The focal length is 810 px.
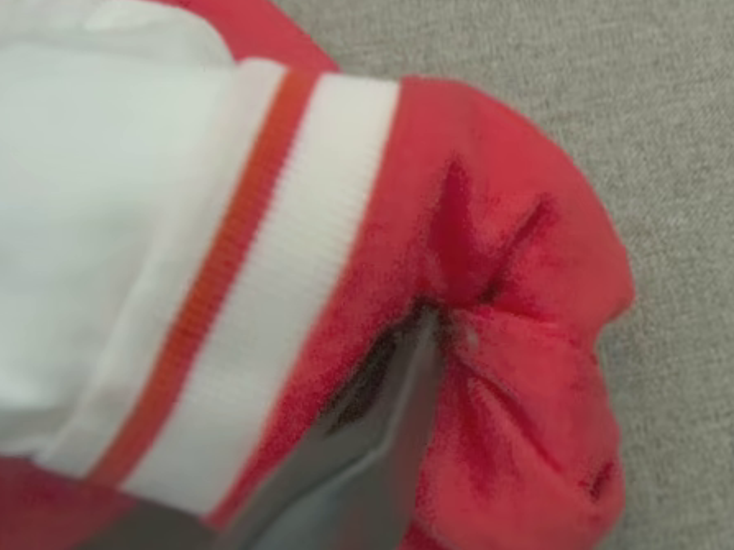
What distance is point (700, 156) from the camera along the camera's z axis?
14.1 cm

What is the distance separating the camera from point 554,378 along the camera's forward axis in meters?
0.100

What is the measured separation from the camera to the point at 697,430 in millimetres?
117

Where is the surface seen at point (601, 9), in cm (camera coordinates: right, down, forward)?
(4.9, -5.7, 16.5)

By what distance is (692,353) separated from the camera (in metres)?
0.123

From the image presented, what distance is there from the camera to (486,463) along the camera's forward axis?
105mm

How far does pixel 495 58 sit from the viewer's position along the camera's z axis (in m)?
0.166

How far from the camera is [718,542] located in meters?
0.109

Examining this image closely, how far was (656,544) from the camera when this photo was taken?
0.112m

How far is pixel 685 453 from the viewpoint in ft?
0.381
